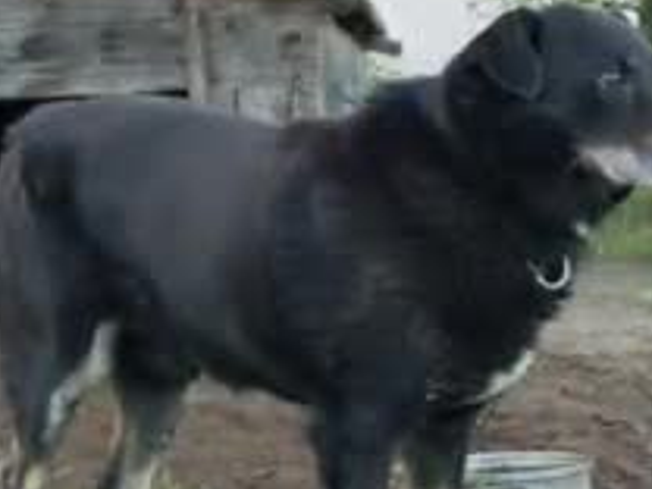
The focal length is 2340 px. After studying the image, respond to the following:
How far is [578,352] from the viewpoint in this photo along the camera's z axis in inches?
282

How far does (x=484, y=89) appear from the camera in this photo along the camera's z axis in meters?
4.42

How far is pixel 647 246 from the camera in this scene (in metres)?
8.88

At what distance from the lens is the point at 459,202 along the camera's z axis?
175 inches

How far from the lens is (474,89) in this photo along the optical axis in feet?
14.5

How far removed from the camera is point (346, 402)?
4.42m

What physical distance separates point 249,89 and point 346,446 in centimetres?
326

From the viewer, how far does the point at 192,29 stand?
750 centimetres

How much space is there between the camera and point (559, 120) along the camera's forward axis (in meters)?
4.39

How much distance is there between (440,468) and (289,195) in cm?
63

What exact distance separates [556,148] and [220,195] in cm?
72

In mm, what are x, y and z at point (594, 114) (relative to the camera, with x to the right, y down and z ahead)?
(502, -244, 4385)

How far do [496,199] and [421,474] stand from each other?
63 centimetres

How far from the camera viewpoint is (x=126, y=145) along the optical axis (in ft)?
16.4

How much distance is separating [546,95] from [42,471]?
1448 mm

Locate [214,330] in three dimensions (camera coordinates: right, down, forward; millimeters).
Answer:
(-225, 174, 4730)

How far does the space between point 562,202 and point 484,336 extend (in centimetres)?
30

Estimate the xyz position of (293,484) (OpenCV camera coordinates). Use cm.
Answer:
(-8, 61, 593)
